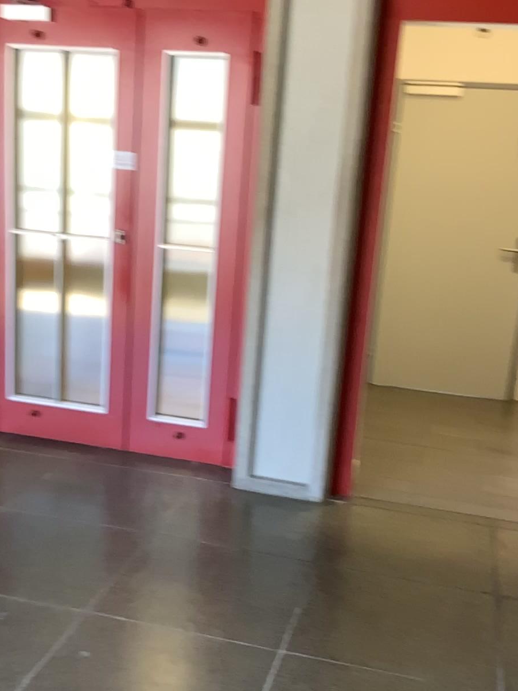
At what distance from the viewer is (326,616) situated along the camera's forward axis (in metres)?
3.15

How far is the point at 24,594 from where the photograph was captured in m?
3.11

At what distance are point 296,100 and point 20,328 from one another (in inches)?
73.4

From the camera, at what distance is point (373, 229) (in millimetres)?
4101

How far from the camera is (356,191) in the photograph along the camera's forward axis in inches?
156

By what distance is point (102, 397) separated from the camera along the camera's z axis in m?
4.71

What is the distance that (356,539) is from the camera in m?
3.83

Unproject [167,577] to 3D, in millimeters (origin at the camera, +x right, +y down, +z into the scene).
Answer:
(-336, 853, 3339)

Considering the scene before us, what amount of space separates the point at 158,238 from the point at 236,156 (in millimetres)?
540

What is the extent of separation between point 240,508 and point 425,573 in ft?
2.91

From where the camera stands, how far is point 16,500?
3.93 metres

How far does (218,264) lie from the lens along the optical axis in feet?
14.4

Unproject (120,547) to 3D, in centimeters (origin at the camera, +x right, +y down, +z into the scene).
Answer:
(-54, 79, 356)

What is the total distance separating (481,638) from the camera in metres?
3.08

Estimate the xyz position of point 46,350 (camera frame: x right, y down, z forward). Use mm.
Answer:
(-1103, 24, 4746)

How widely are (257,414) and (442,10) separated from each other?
1.88 m
